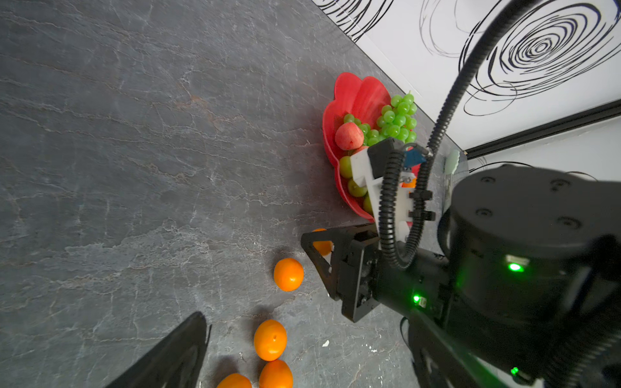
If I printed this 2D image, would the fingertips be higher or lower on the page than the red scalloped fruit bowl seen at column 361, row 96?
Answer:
lower
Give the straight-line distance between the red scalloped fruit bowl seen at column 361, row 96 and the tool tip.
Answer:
14.4 inches
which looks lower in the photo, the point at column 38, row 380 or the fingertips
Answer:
the point at column 38, row 380
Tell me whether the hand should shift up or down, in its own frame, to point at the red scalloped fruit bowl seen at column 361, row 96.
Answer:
up
